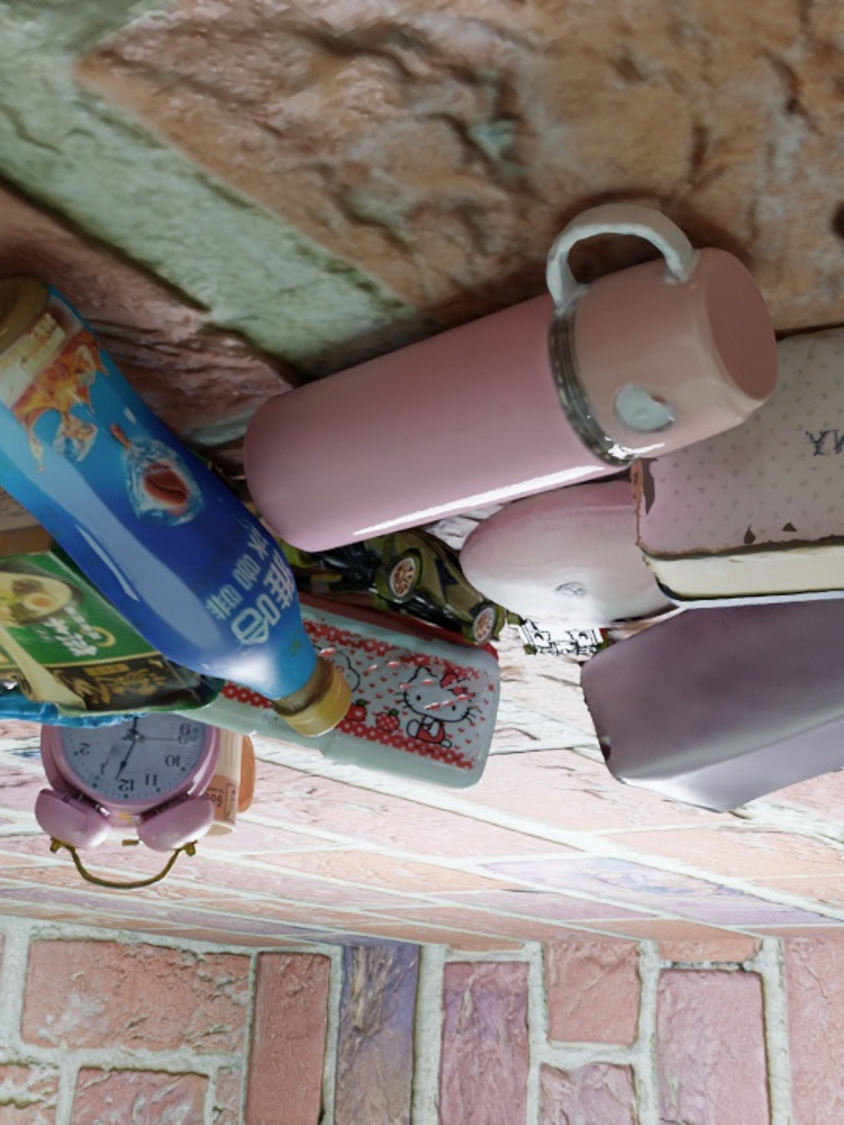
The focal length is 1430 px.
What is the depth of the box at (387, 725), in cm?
76.0
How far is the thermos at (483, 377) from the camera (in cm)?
50.5
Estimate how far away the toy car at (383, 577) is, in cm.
70.2
